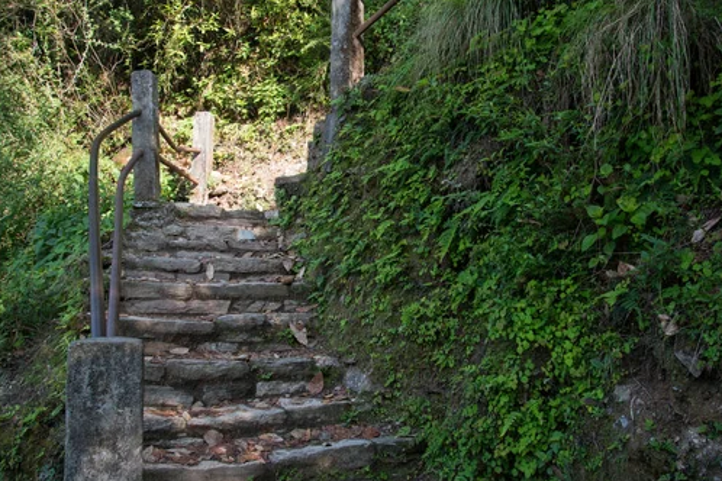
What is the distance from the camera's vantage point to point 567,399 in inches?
98.4

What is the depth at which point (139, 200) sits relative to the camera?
5556 millimetres

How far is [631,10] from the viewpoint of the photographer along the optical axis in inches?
110

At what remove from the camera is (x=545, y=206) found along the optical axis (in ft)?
9.15

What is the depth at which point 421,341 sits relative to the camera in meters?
3.33

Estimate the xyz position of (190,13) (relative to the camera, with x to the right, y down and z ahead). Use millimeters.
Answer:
(-2730, -3642, 9355)

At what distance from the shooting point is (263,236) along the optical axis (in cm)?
549

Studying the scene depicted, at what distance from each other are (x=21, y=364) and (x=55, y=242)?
1.32 m

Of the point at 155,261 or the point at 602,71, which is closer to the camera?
the point at 602,71

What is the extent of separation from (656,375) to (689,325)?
0.26 metres

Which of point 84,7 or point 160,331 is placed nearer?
point 160,331

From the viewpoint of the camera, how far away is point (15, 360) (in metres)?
3.91

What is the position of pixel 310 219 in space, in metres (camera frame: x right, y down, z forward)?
(-0.44, -0.18, 5.06)

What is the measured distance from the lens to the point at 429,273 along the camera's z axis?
3465 mm

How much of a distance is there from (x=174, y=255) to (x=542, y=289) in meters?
3.31

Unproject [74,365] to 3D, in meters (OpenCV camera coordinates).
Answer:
(-1.13, 0.49, 2.30)

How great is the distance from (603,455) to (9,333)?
3.88 meters

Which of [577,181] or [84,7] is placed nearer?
[577,181]

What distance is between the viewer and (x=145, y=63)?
9343 mm

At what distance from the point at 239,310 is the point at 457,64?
2.37 m

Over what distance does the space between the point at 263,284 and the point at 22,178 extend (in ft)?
10.6

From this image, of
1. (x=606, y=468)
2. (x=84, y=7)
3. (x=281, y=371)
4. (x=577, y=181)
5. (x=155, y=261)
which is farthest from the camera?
(x=84, y=7)

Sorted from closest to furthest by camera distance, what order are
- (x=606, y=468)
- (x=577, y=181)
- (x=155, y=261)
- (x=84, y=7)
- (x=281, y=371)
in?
(x=606, y=468)
(x=577, y=181)
(x=281, y=371)
(x=155, y=261)
(x=84, y=7)
